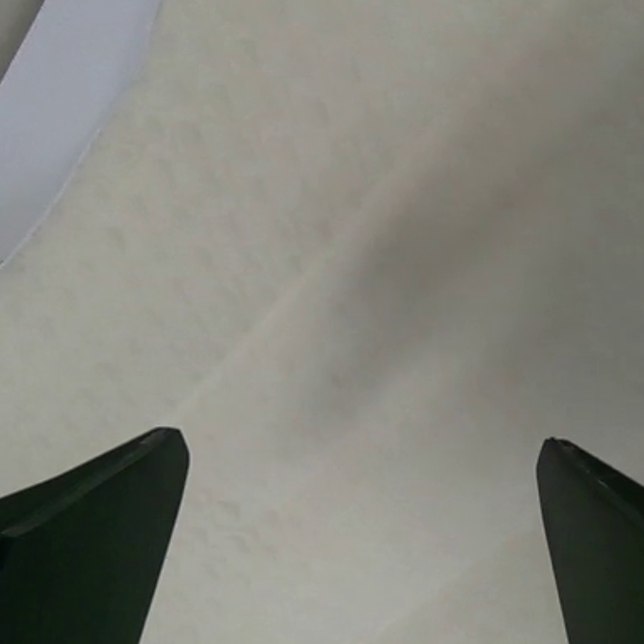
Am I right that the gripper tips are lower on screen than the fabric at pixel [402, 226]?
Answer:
Yes.
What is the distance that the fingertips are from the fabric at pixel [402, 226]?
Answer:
Approximately 3.6 inches.
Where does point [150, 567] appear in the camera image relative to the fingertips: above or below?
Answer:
Below.
